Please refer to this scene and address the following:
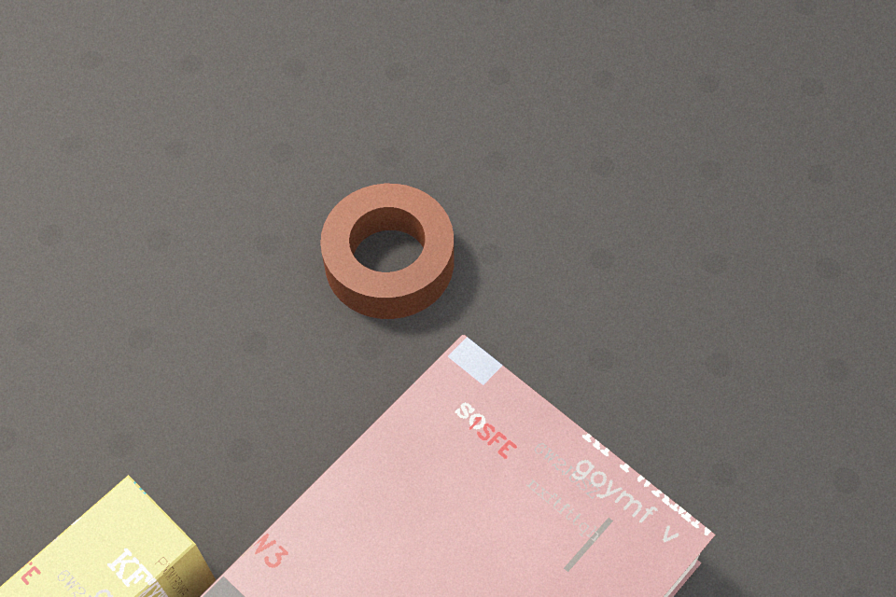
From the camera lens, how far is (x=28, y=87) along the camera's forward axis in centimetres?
63.2

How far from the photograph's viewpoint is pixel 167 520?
0.482 m

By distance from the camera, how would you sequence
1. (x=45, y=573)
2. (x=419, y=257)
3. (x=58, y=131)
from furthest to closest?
(x=58, y=131) → (x=419, y=257) → (x=45, y=573)

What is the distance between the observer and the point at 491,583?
48.1cm

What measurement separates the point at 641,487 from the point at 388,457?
0.309 ft

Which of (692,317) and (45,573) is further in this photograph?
(692,317)

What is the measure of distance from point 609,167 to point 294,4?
0.175 m

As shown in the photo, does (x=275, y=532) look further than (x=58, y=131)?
No

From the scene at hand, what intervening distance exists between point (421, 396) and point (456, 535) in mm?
57

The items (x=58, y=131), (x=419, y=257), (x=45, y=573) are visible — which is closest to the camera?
(x=45, y=573)

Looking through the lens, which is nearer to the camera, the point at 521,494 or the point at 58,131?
the point at 521,494

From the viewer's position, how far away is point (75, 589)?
471 mm

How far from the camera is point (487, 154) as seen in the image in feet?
2.002

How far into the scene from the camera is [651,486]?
497 mm

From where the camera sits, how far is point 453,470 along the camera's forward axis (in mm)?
502

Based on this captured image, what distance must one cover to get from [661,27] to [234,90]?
204 millimetres

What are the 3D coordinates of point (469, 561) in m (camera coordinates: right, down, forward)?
(0.008, 0.094, 0.485)

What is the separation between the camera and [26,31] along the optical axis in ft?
2.125

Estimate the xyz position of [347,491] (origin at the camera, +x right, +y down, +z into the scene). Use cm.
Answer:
(-3.7, 7.1, 49.8)

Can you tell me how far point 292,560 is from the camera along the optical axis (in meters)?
0.486

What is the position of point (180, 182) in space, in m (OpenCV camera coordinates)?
(-0.120, -0.052, 0.605)

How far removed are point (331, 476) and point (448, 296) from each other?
10.9 cm
